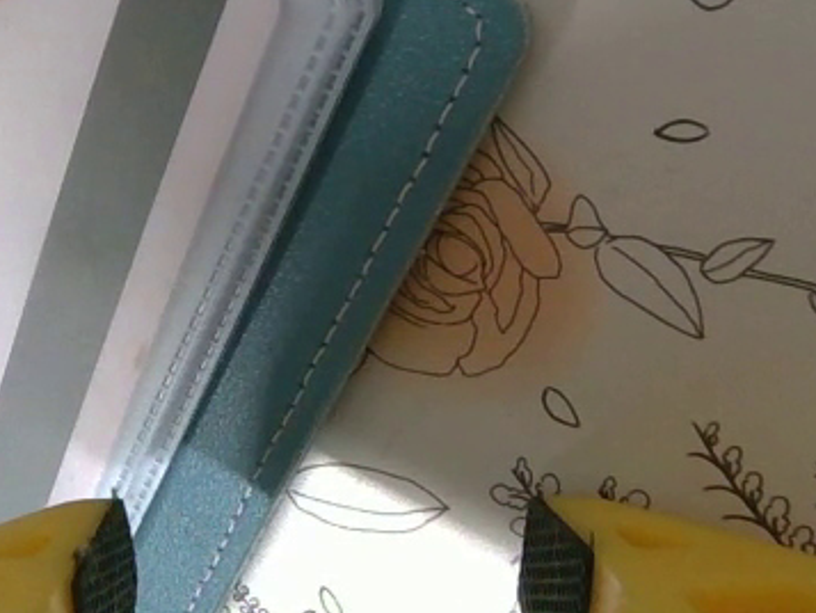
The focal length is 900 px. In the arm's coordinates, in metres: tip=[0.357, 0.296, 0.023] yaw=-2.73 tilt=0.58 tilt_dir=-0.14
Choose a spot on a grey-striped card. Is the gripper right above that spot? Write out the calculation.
Grey-striped card: at (76, 243)
Where the gripper would land: (374, 495)
Offset right in the image ≈ -0.032 m
Offset up in the image ≈ 0.029 m
Image right, in the arm's axes = (cos(yaw), sin(yaw)) = (cos(-2.73), sin(-2.73)) = (-0.916, -0.400)
Image up, in the arm's axes = (-sin(yaw), cos(yaw)) = (0.400, -0.916)
Move = offset right × image right + offset up × image up = -0.032 × (-0.916, -0.400) + 0.029 × (0.400, -0.916) = (0.041, -0.014) m
Goal = tip + move = (0.357, 0.296) + (0.041, -0.014) = (0.398, 0.282) m
Length of the move = √(0.041² + (-0.014)²) = 0.043 m
Lined up (within 0.02 m)? 0.043 ≥ 0.02, so no
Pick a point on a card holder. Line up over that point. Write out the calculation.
Card holder: at (376, 197)
Where the gripper would land: (374, 495)
Offset right in the image ≈ 0.004 m
Offset up in the image ≈ 0.036 m
Image right, in the arm's axes = (cos(yaw), sin(yaw)) = (cos(-2.73), sin(-2.73)) = (-0.916, -0.400)
Image up, in the arm's axes = (-sin(yaw), cos(yaw)) = (0.400, -0.916)
Move = offset right × image right + offset up × image up = 0.004 × (-0.916, -0.400) + 0.036 × (0.400, -0.916) = (0.011, -0.035) m
Goal = tip + move = (0.357, 0.296) + (0.011, -0.035) = (0.368, 0.261) m
Length of the move = √(0.011² + (-0.035)²) = 0.037 m
Lined up already (within 0.02 m)? 0.037 ≥ 0.02, so no
